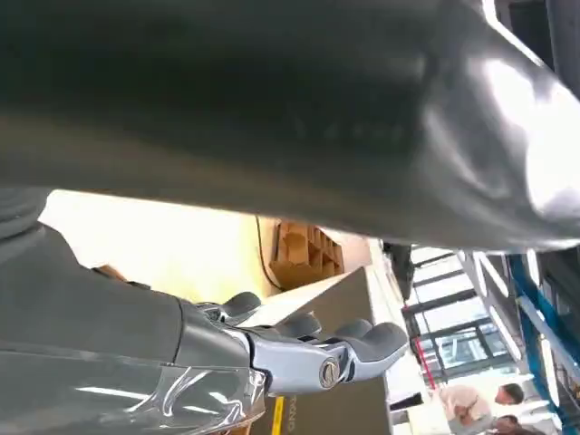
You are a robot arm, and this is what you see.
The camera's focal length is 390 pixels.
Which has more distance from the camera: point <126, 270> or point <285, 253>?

Point <285, 253>

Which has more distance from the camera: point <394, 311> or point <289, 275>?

Point <289, 275>

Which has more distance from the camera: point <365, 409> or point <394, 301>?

Point <394, 301>

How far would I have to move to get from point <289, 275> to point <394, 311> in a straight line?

0.240 metres

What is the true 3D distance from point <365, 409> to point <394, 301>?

0.413 metres

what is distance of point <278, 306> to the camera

0.768 metres

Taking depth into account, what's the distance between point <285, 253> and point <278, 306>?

0.139 metres

